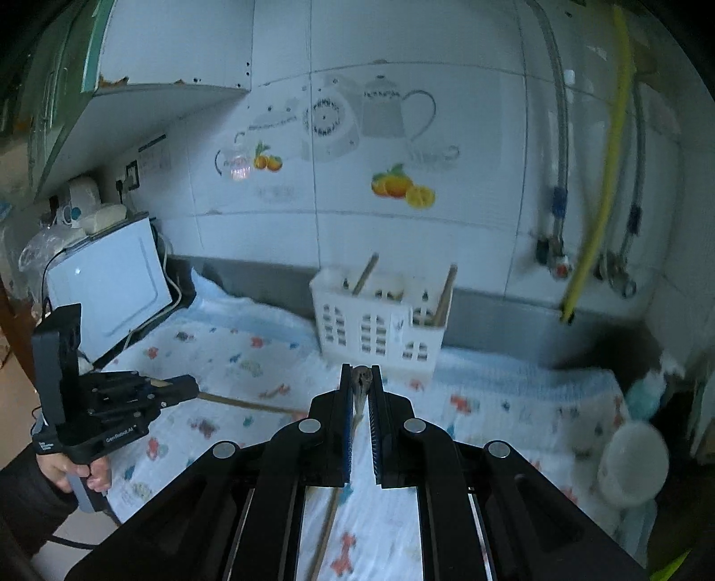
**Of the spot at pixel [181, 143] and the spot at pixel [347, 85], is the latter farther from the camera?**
no

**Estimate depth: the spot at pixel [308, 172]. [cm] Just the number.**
42

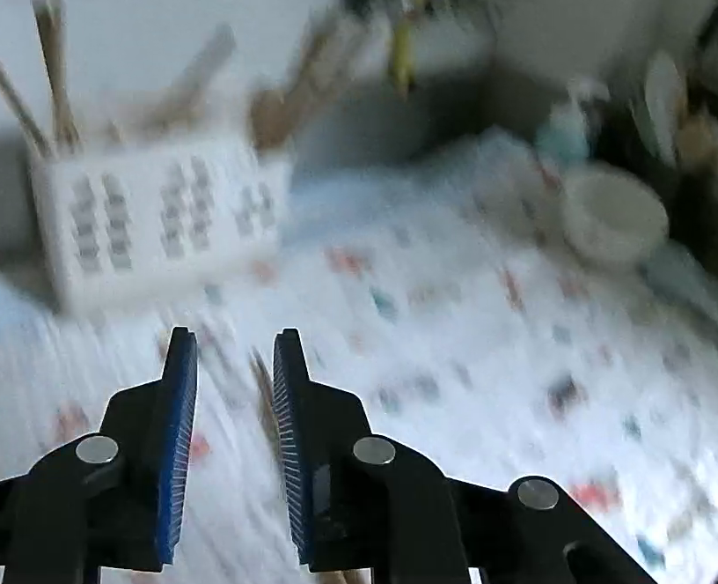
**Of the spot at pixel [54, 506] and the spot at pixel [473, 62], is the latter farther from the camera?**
yes

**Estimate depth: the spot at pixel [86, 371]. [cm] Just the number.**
33

